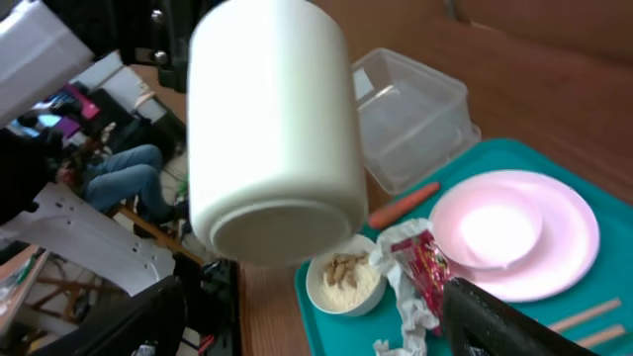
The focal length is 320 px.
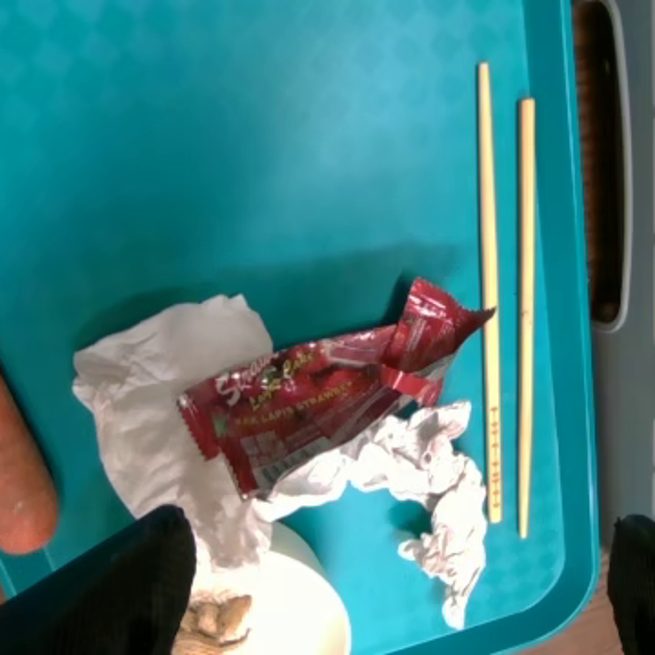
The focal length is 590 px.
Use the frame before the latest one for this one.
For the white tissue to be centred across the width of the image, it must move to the left.
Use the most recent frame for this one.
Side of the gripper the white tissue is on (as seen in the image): left
